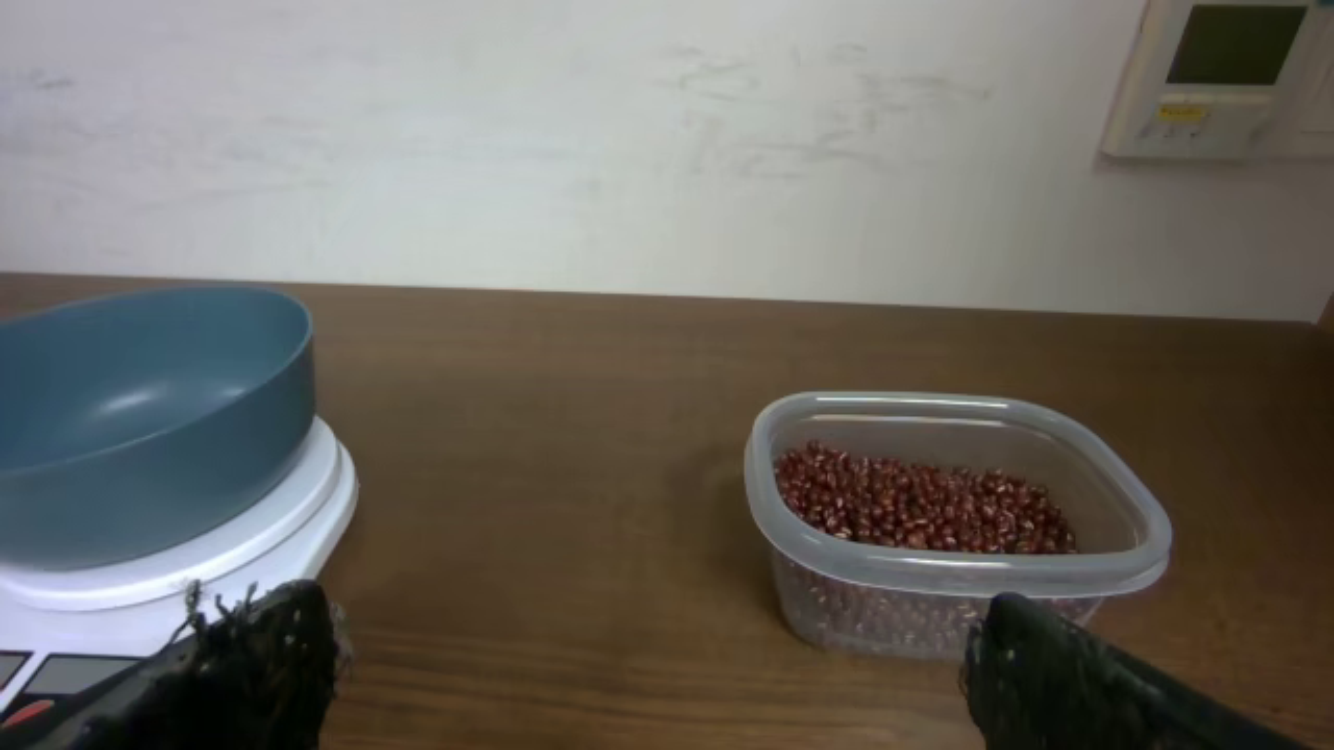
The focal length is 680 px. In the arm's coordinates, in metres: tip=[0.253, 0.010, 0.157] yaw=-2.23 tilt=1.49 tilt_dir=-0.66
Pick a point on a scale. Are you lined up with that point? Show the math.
Scale: at (90, 617)
Going straight down, the gripper lands: below the image
Gap right in the image: about -0.230 m
Gap up in the image: about 0.120 m
Image right, in the arm's axes = (cos(yaw), sin(yaw)) = (cos(-2.23), sin(-2.23)) = (-0.612, -0.790)
Image up, in the arm's axes = (-sin(yaw), cos(yaw)) = (0.790, -0.612)
Move = gap right * image right + gap up * image up = -0.230 * (-0.612, -0.790) + 0.120 * (0.790, -0.612) = (0.236, 0.108) m
Goal = tip + move = (0.253, 0.010) + (0.236, 0.108) = (0.489, 0.118) m
Length of the move = sqrt(0.236^2 + 0.108^2) = 0.260 m
Lined up (within 0.02 m)? 0.260 >= 0.02, so no
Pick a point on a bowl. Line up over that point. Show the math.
Bowl: at (155, 378)
Going straight down, the gripper lands: below the image
Gap right in the image: about -0.275 m
Gap up in the image: about 0.247 m
Image right, in the arm's axes = (cos(yaw), sin(yaw)) = (cos(-2.23), sin(-2.23)) = (-0.612, -0.790)
Image up, in the arm's axes = (-sin(yaw), cos(yaw)) = (0.790, -0.612)
Move = gap right * image right + gap up * image up = -0.275 * (-0.612, -0.790) + 0.247 * (0.790, -0.612) = (0.363, 0.066) m
Goal = tip + move = (0.253, 0.010) + (0.363, 0.066) = (0.616, 0.076) m
Length of the move = sqrt(0.363^2 + 0.066^2) = 0.369 m
Already lined up (within 0.02 m)? 0.369 >= 0.02, so no
